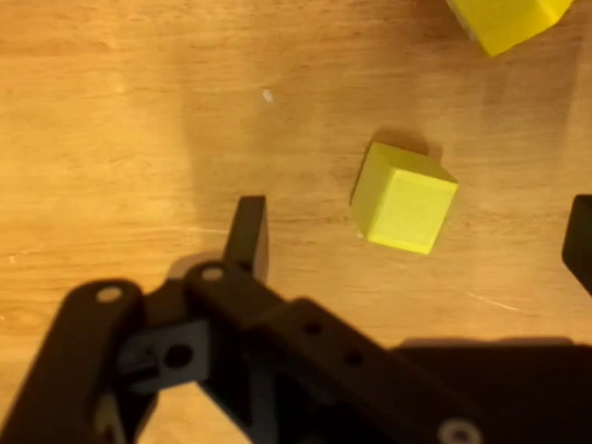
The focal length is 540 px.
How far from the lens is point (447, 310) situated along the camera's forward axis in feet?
0.86

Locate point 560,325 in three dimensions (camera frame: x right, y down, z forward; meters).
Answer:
(0.130, 0.051, 0.261)

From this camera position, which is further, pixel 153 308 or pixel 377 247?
pixel 377 247

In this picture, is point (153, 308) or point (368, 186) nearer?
point (153, 308)

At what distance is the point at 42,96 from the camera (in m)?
0.23

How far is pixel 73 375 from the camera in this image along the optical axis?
8.7cm

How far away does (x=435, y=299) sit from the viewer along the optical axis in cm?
25.9

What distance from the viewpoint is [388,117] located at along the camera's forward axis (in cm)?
22.8

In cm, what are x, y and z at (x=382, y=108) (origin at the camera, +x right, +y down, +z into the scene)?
(3.7, -4.8, 22.6)

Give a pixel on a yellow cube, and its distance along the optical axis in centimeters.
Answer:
(411, 205), 21.3 centimeters

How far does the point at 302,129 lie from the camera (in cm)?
23.2

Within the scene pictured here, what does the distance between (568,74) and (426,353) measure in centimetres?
17.5

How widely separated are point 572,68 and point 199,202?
16.9 centimetres

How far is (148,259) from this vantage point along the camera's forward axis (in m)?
0.26

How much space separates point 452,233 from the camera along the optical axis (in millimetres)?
246

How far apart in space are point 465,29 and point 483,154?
0.06 m

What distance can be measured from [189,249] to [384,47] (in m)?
0.13

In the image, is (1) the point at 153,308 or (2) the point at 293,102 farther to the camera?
(2) the point at 293,102
